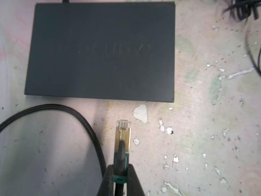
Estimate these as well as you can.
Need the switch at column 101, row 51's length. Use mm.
159
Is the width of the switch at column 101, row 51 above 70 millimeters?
yes
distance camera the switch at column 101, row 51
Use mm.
125
